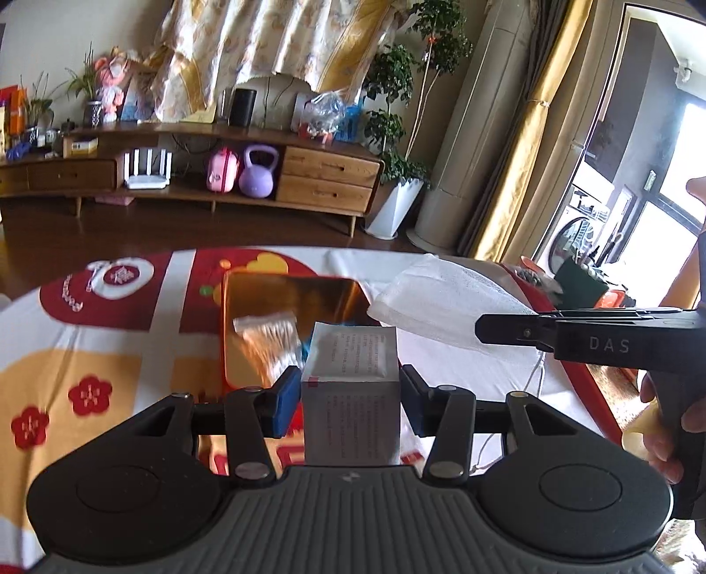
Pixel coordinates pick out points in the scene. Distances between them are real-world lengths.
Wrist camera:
As the crow flies, the spot at <491, 109> to the spot at <163, 203> is 1855 mm.
As the crow flies, the spot at <553, 266> to the small white printed cardboard box at pixel <350, 398> is 2241 mm.
As the crow flies, the spot at <591, 421> to the spot at <144, 389> is 636 mm.
As the crow flies, the spot at <262, 102> to the spot at <190, 300> is 1559 mm.
The spot at <190, 300> is at a depth of 409 mm.
